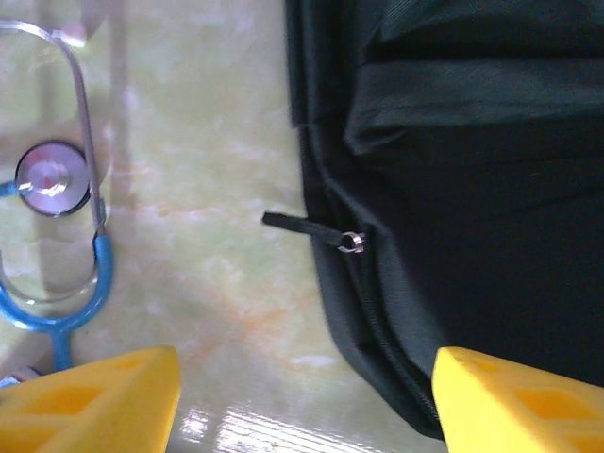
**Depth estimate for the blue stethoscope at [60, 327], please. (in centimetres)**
22.1 centimetres

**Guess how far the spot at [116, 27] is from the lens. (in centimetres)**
23.0 centimetres

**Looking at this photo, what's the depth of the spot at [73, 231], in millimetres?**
227 millimetres

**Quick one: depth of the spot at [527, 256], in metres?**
0.234 metres

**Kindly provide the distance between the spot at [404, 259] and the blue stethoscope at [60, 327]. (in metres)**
0.204 metres

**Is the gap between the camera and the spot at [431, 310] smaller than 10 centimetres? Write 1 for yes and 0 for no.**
0

